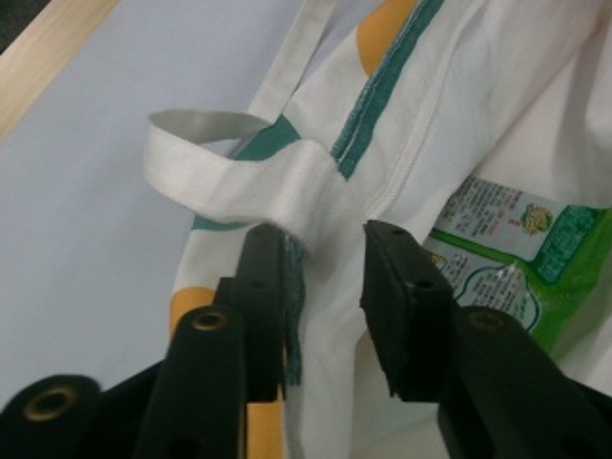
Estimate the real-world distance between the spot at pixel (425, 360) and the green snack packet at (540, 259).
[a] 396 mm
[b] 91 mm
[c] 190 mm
c
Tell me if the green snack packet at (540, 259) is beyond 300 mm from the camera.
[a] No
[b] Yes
a
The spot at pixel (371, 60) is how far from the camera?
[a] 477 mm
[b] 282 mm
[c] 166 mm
b
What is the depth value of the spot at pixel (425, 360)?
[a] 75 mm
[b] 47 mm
a
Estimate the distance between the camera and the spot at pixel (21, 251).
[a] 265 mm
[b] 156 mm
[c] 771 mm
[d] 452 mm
a
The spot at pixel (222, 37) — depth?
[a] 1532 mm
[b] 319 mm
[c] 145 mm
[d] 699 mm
b
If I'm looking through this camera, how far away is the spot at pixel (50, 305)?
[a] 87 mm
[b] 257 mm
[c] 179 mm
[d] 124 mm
b
